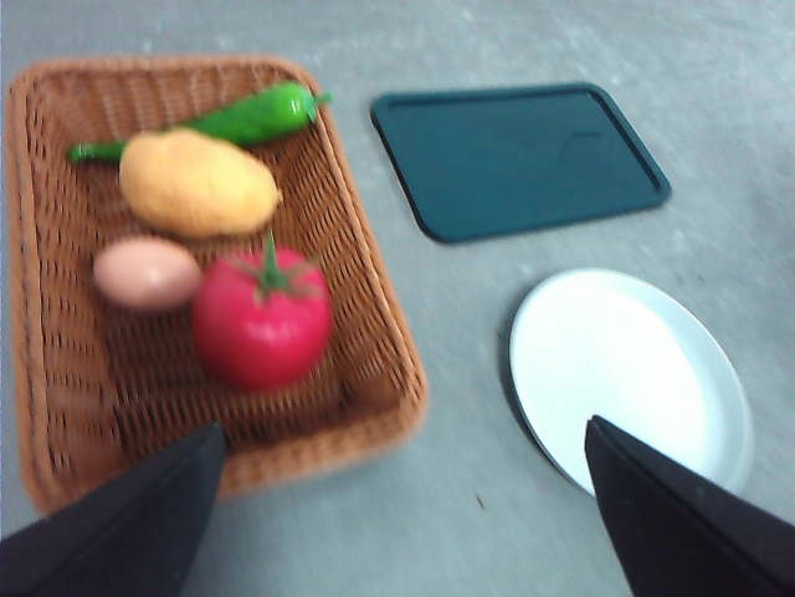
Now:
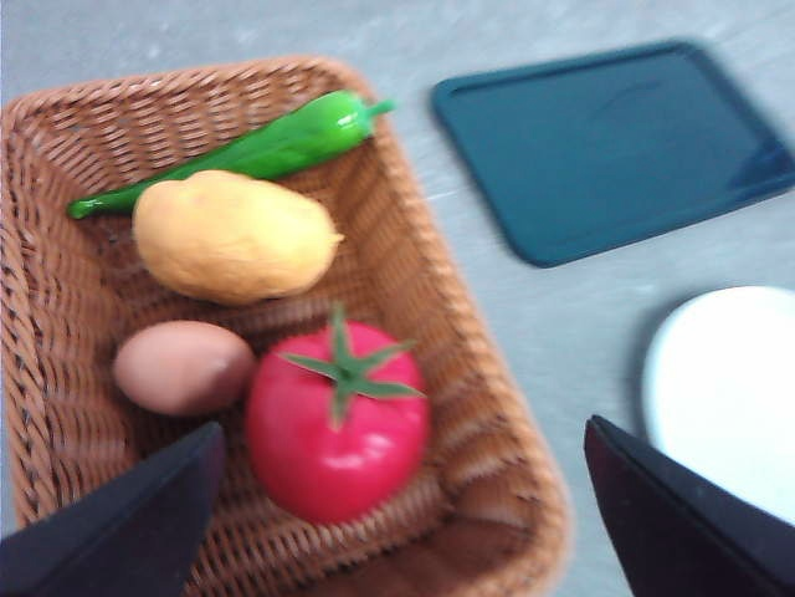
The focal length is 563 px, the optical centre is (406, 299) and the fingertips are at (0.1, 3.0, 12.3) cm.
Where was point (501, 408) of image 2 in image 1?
[385, 322]
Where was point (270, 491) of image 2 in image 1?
[204, 359]
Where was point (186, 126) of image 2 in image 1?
[169, 103]
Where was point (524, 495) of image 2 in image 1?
[395, 381]
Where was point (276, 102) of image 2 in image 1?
[242, 91]
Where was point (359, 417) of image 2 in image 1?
[278, 305]
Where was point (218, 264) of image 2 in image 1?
[182, 198]
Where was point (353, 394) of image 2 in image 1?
[275, 290]
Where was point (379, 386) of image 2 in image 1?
[295, 288]
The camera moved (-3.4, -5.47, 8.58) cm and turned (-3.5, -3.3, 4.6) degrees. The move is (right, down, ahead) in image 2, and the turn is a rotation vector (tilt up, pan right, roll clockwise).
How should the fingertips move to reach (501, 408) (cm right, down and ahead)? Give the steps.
In image 1: (385, 322)
Lens distortion: small
Corrected for the turn = (385, 322) rotated by (3.5, 3.3, -4.6) degrees = (418, 288)
Disparity in y = 288 - 408 = -120 px
Pixels from centre = 288 - 299 = -11 px
Depth = (focal length * move down - pixels from centre * move ahead) / disparity = (563 * (-5.47) - (-11) * 8.58) / (-120) = (-3079.61 - (-94.38)) / (-120) = -2985.23 / (-120) = 24.9 cm
Right of the camera = (x - centre x) * depth / focal length = (501 - 406) * 24.9 / 563 = 4.2 cm
Down from the camera = (y - centre y) * depth / focal length = (408 - 299) * 24.9 / 563 = 4.8 cm
Offset = (right, down, depth) - fingertips = (4.2, 4.8, 24.9) - (0.1, 3.0, 12.3) = (4.1, 1.8, 12.6) cm
Is that point where the fingertips would close? no
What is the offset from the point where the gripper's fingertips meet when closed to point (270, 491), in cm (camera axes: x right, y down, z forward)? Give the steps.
In image 1: (204, 359)
Lens distortion: small
Corrected for the turn = (204, 359) rotated by (3.5, 3.3, -4.6) degrees = (245, 338)
Disparity in y = 338 - 491 = -153 px
Pixels from centre = 338 - 299 = 39 px
Depth = (focal length * move down - pixels from centre * move ahead) / disparity = (563 * (-5.47) - 39 * 8.58) / (-153) = (-3079.61 - 334.62) / (-153) = -3414.23 / (-153) = 22.3 cm
Right of the camera = (x - centre x) * depth / focal length = (270 - 406) * 22.3 / 563 = -5.4 cm
Down from the camera = (y - centre y) * depth / focal length = (491 - 299) * 22.3 / 563 = 7.6 cm
Offset = (right, down, depth) - fingertips = (-5.4, 7.6, 22.3) - (0.1, 3.0, 12.3) = (-5.5, 4.6, 10.0) cm
Is that point where the fingertips would close? no
